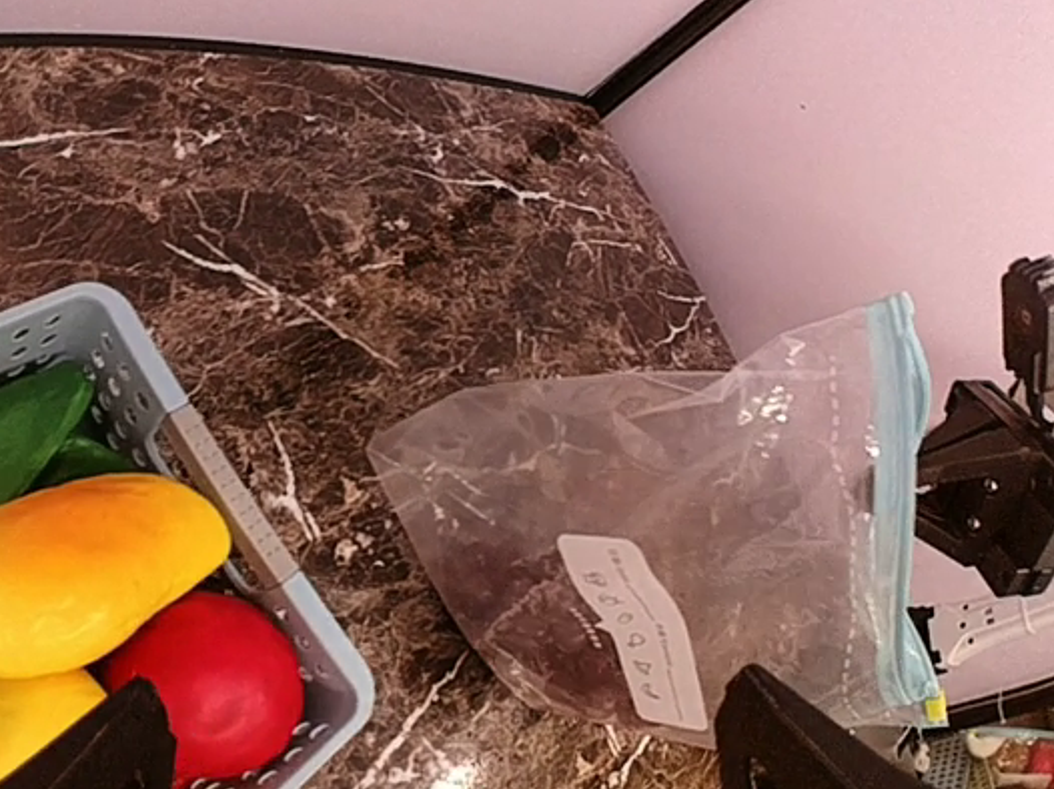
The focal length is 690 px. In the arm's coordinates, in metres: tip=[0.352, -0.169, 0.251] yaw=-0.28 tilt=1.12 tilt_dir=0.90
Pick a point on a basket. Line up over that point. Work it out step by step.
Basket: at (85, 323)
Going straight down, the gripper lands at: (113, 711)
Offset right in the image: about -0.054 m
Offset up in the image: about 0.148 m
Image right, in the arm's axes = (cos(yaw), sin(yaw)) = (cos(-0.28), sin(-0.28)) = (0.961, -0.276)
Image up, in the arm's axes = (-sin(yaw), cos(yaw)) = (0.276, 0.961)
Move = offset right * image right + offset up * image up = -0.054 * (0.961, -0.276) + 0.148 * (0.276, 0.961) = (-0.011, 0.157) m
New position = tip + move = (0.352, -0.169) + (-0.011, 0.157) = (0.341, -0.012) m
Length of the move = sqrt((-0.011)^2 + 0.157^2) = 0.157 m
Lined up already (within 0.02 m)? 0.157 >= 0.02, so no
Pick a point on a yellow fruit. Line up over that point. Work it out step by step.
Yellow fruit: at (45, 581)
Going straight down, the gripper lands at: (113, 711)
Offset right in the image: about -0.049 m
Offset up in the image: about 0.034 m
Image right, in the arm's axes = (cos(yaw), sin(yaw)) = (cos(-0.28), sin(-0.28)) = (0.961, -0.276)
Image up, in the arm's axes = (-sin(yaw), cos(yaw)) = (0.276, 0.961)
Move = offset right * image right + offset up * image up = -0.049 * (0.961, -0.276) + 0.034 * (0.276, 0.961) = (-0.038, 0.046) m
New position = tip + move = (0.352, -0.169) + (-0.038, 0.046) = (0.314, -0.123) m
Length of the move = sqrt((-0.038)^2 + 0.046^2) = 0.060 m
Lined up already (within 0.02 m)? 0.060 >= 0.02, so no
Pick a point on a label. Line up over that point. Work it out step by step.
Label: at (612, 573)
Going straight down, the gripper lands at: (113, 711)
Offset right in the image: about 0.157 m
Offset up in the image: about 0.063 m
Image right, in the arm's axes = (cos(yaw), sin(yaw)) = (cos(-0.28), sin(-0.28)) = (0.961, -0.276)
Image up, in the arm's axes = (-sin(yaw), cos(yaw)) = (0.276, 0.961)
Move = offset right * image right + offset up * image up = 0.157 * (0.961, -0.276) + 0.063 * (0.276, 0.961) = (0.168, 0.017) m
New position = tip + move = (0.352, -0.169) + (0.168, 0.017) = (0.520, -0.152) m
Length of the move = sqrt(0.168^2 + 0.017^2) = 0.169 m
Lined up already (within 0.02 m)? 0.169 >= 0.02, so no
